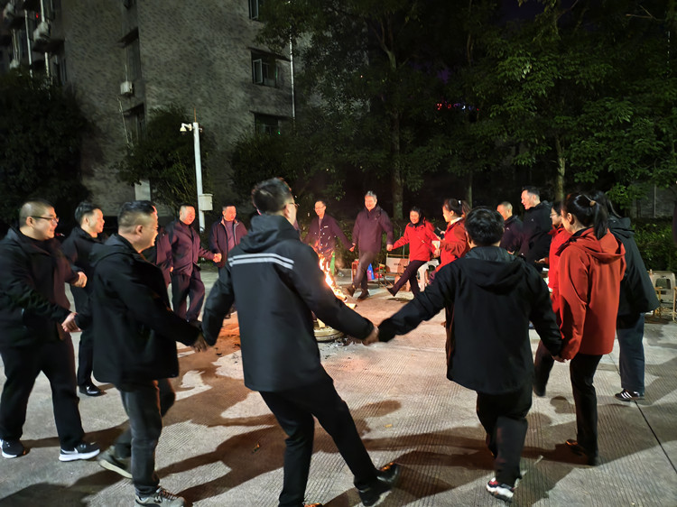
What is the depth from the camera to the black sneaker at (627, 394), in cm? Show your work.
Opposite edges: (614, 395), (643, 398)
Physical size parallel to the image plane ~ 23.6 cm
Size in the image = sqrt((643 - 614)**2 + (398 - 395)**2) = 29 px
Focal length ~ 450 px
Depth = focal length * physical size / size in the image = 450 * 23.6 / 29 = 366.2 cm
